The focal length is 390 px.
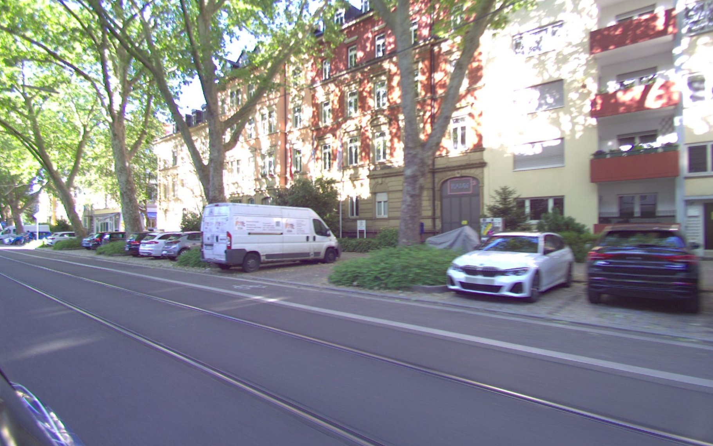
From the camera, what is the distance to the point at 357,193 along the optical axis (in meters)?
27.1

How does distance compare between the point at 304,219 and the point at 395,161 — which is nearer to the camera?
the point at 304,219

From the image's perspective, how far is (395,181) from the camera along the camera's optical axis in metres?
24.7

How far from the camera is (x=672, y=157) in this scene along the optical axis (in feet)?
50.2

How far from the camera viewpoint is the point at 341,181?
2773 cm

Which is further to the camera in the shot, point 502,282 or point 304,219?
point 304,219

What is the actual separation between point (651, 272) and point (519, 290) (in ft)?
7.15

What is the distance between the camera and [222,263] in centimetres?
1356

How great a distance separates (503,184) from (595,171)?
4386 mm

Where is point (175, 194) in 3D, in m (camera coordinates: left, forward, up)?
(21.79, 46.97, 3.33)

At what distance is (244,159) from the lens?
3564 centimetres

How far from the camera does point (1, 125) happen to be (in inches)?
1257

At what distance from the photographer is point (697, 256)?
6759 mm

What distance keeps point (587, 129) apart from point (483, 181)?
538cm

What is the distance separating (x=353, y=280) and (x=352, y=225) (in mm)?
16741

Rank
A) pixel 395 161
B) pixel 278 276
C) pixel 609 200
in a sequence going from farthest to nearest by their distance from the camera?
pixel 395 161, pixel 609 200, pixel 278 276

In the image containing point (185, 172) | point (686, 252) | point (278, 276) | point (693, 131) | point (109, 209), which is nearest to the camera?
point (686, 252)

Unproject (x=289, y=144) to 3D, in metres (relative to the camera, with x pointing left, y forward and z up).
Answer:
(5.58, 32.32, 6.28)

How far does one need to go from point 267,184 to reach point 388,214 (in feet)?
41.9

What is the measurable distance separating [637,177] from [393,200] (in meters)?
12.7

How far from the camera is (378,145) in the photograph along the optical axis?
26.8 m

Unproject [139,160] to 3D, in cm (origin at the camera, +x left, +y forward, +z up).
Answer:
(2687, 4855, 750)

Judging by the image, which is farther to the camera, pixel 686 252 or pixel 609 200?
pixel 609 200
